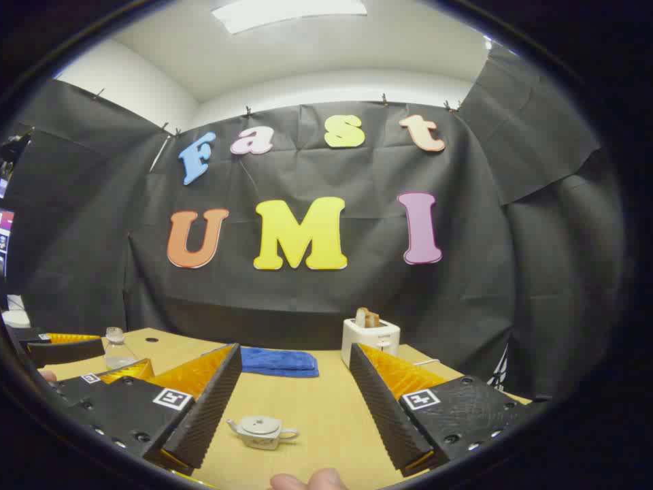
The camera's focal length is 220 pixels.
- Who's farther from the camera here, pixel [401, 305] or the blue towel?
- pixel [401, 305]
- How much deeper does pixel [298, 145] sit in the image than pixel [256, 270] in centimeters?
- 15.2 cm
- Which is closer: pixel [458, 275], the white toaster?
- the white toaster
- Distance, the wooden table at [310, 408] to pixel [298, 346] in centimeters?
- 39.5 cm
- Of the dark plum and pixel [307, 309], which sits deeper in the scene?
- This photo doesn't show any dark plum.
